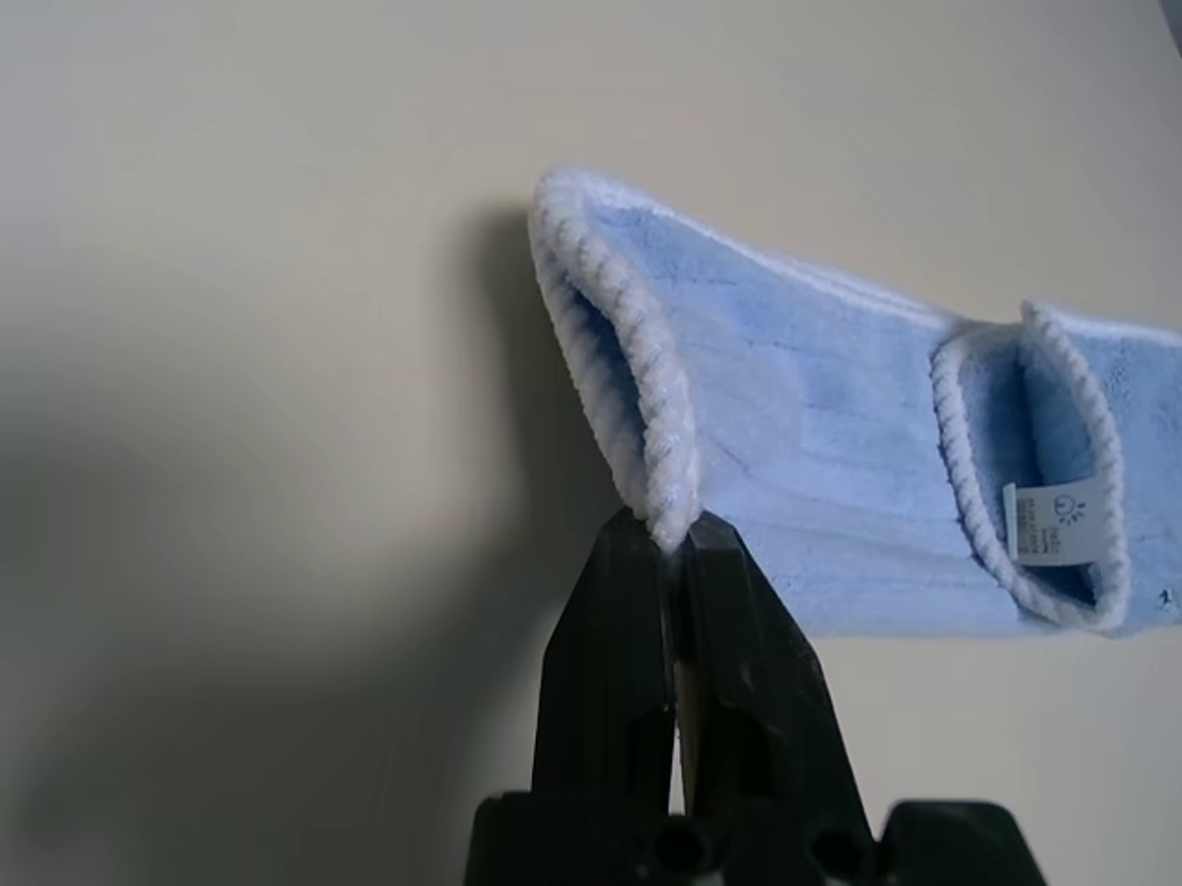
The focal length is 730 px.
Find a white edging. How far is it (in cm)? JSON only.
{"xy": [669, 445], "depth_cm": 11.1}
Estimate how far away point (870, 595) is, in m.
0.15
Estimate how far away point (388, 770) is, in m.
0.11
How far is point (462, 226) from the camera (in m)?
0.14
